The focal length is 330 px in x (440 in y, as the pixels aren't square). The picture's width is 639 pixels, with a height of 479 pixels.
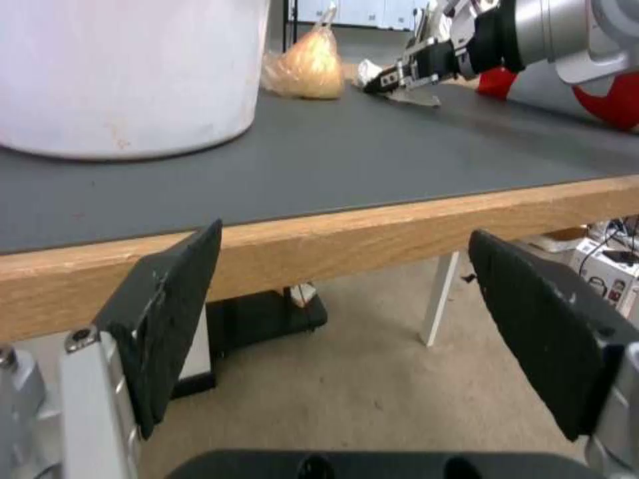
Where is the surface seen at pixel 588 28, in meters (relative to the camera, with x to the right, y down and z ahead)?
(0.252, -0.147, 0.299)

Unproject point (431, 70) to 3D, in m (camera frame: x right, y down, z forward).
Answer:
(0.134, -0.151, 0.381)

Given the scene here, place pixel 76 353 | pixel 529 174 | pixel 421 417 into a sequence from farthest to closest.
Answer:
pixel 421 417
pixel 529 174
pixel 76 353

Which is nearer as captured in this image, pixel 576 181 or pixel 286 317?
pixel 576 181

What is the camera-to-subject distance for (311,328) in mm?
1260

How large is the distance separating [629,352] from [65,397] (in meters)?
0.118

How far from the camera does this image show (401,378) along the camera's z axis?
3.717ft

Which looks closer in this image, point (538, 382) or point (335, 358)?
point (538, 382)

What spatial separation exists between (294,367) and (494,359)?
0.764 m

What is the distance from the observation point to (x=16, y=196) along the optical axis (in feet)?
0.519

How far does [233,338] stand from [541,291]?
1.142 meters

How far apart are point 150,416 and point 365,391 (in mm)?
1082

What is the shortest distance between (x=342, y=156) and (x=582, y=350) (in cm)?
18.8

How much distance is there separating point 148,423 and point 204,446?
958mm

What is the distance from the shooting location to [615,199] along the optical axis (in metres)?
0.257

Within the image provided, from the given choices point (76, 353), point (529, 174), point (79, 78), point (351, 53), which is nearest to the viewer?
point (76, 353)

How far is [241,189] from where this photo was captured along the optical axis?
19.0 centimetres

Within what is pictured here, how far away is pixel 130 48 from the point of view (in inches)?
6.66

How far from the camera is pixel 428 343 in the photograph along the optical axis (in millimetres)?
1265

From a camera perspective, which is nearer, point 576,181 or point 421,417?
point 576,181

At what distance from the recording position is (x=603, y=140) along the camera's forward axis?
0.369m

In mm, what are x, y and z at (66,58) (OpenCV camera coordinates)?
(-126, -68, 161)

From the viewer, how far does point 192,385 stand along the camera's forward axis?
1.023 metres
